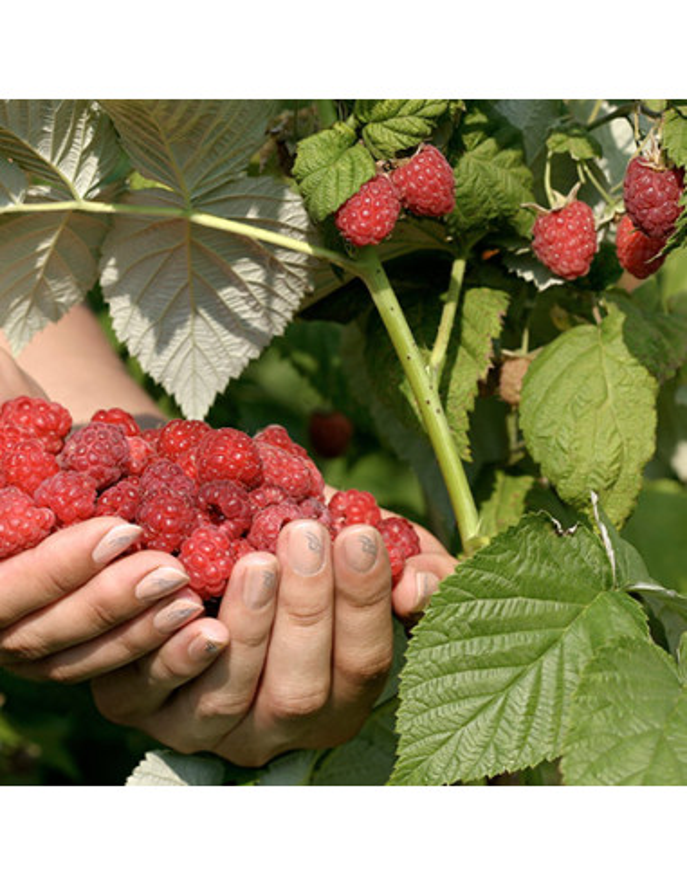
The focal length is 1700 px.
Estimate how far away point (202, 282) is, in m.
0.543
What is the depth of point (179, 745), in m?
0.514
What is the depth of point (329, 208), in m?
0.484
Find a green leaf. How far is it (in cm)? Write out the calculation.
Pixel: (507, 655)
Opposite edges: (417, 781), (590, 532)
Apparent size = √((590 − 417)² + (781 − 532)²) = 303 px
Real size ≈ 7.9 cm
Depth = focal length × real size / apparent size = 1700 × 7.9 / 303 = 44.3 cm
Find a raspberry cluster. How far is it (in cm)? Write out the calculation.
Pixel: (399, 195)
Opposite edges: (339, 229), (449, 166)
Apparent size = √((449 − 339)² + (229 − 166)²) = 127 px
Real size ≈ 3.6 cm
Depth = focal length × real size / apparent size = 1700 × 3.6 / 127 = 48.2 cm
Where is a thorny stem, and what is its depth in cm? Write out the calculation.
Pixel: (422, 395)
Opposite edges: (365, 247), (476, 547)
Apparent size = √((476 − 365)² + (547 − 247)²) = 320 px
Real size ≈ 9.4 cm
Depth = focal length × real size / apparent size = 1700 × 9.4 / 320 = 49.9 cm
